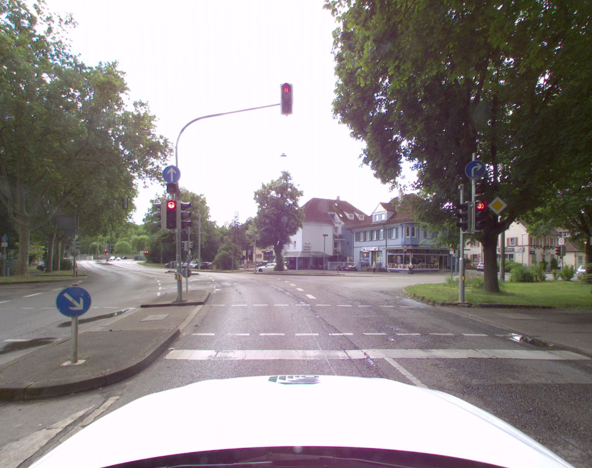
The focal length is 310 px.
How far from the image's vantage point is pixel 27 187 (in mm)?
27260

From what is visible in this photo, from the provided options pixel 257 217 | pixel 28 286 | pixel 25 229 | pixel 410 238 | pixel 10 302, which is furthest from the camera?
pixel 410 238

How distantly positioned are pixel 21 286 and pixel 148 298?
41.0ft

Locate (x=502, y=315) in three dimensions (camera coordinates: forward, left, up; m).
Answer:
(8.74, -5.80, -2.26)

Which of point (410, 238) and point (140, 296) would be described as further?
point (410, 238)

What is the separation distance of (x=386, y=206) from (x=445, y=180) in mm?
36122

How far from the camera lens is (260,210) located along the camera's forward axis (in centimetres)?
3903

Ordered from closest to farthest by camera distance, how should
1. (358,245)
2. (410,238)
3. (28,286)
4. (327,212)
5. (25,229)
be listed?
(28,286) → (25,229) → (410,238) → (358,245) → (327,212)

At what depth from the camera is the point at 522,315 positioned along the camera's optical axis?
347 inches

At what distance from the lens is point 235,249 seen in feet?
133

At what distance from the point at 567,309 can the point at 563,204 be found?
15527mm

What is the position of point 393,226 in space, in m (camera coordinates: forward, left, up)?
(46.58, -14.47, 0.99)

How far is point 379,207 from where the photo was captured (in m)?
49.9

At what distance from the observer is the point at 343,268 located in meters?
49.6

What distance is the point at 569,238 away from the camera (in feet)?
80.0

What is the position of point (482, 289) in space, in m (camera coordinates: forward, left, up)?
(15.03, -8.98, -2.66)

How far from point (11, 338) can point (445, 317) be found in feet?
33.1

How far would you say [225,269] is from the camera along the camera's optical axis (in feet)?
142

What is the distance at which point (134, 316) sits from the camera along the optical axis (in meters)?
8.41

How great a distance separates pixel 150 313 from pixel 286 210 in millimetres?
27161

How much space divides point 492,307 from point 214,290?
1159cm

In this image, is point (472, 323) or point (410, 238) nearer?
point (472, 323)

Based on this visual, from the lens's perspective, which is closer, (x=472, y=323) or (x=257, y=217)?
(x=472, y=323)
